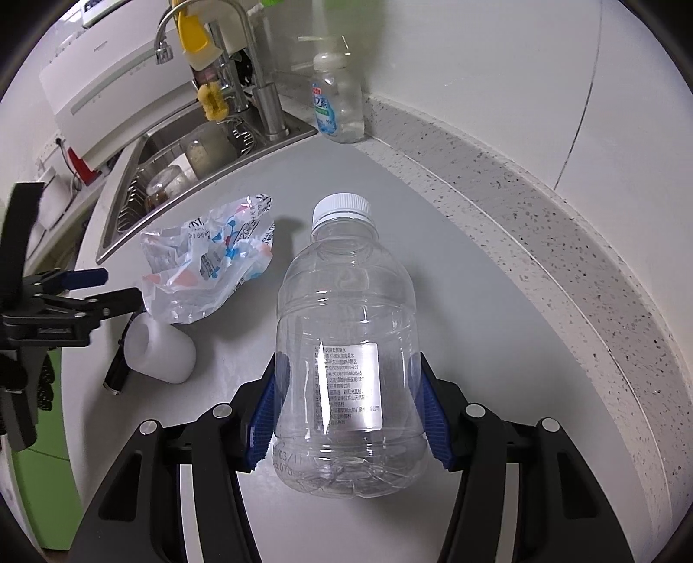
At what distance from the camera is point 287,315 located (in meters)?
0.096

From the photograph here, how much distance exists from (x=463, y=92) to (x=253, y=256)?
0.225 metres

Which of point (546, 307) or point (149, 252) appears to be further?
point (149, 252)

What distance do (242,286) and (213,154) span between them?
28.9 cm

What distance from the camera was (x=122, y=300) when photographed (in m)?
0.142

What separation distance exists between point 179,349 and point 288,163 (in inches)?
10.05

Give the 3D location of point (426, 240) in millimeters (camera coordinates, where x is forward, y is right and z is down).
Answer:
(215, 65, -46)

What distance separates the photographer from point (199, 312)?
0.513 feet

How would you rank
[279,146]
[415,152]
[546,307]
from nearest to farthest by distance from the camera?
[546,307] < [415,152] < [279,146]

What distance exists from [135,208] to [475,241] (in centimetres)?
57.2

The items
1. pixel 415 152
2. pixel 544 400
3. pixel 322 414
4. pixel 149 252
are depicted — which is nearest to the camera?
pixel 322 414

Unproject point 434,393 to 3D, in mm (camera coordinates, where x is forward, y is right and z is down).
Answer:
(84, 29, 34)

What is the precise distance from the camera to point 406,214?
23.3 centimetres

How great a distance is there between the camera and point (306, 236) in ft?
0.756

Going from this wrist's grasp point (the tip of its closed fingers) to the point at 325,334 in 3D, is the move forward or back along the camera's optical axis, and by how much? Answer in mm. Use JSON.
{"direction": "back", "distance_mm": 42}

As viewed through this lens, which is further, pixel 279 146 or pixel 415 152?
pixel 279 146

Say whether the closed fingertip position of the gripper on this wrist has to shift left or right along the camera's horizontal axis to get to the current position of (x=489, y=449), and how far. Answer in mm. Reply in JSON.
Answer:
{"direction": "right", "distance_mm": 36}

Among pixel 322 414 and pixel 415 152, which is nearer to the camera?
pixel 322 414

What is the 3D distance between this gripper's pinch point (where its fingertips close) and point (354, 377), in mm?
50

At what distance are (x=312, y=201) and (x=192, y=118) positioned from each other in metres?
0.878

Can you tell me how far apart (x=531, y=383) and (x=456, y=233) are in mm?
139

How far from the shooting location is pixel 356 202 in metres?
0.121

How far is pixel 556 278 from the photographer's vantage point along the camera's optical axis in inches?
6.92

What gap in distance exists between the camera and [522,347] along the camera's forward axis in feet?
0.523

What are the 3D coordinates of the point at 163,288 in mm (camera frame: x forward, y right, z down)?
(146, -126, -4)

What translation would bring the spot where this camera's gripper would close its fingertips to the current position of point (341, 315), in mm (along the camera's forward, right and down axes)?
(-40, -4, -30)

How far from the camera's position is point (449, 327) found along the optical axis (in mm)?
175
